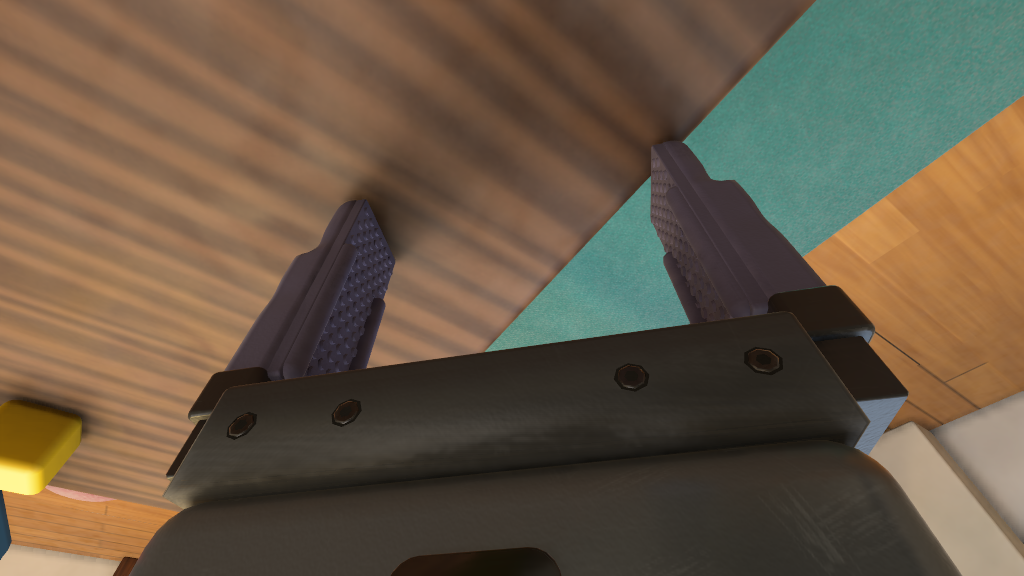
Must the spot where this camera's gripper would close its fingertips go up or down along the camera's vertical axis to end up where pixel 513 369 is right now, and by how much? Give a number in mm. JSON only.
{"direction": "down", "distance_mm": 40}

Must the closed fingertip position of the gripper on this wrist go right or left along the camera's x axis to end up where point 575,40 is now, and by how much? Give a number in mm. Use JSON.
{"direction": "right", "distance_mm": 18}

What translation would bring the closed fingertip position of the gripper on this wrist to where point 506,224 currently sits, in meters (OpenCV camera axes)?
(-0.002, 0.005, 0.005)

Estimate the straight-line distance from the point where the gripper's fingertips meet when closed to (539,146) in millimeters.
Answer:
24

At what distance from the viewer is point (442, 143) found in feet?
0.446

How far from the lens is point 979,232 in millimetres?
1120

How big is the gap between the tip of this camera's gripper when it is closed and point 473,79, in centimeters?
4.3

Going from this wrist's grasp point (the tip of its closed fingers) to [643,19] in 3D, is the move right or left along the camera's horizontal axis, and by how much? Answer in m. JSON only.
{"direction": "right", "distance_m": 0.035}

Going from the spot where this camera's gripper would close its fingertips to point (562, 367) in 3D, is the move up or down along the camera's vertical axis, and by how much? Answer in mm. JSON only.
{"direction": "down", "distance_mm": 40}

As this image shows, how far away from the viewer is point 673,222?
124 mm

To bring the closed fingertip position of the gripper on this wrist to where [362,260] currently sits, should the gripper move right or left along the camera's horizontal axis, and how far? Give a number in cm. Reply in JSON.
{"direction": "left", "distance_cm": 4.7}

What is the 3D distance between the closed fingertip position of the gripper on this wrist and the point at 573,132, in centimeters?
3.3

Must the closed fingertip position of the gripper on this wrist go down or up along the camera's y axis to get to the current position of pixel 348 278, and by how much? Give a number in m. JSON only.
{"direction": "down", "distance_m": 0.025}

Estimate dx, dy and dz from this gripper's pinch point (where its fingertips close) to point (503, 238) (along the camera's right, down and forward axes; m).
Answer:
(-0.003, 0.010, 0.008)

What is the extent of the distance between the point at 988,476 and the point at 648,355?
7.719 feet

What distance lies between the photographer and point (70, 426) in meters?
0.223

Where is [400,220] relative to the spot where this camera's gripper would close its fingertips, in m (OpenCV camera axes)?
(-0.039, 0.004, 0.003)

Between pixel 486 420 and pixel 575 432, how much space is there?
13 millimetres

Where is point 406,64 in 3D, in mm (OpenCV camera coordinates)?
(-30, -63, 121)

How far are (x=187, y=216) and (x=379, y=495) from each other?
0.147 meters
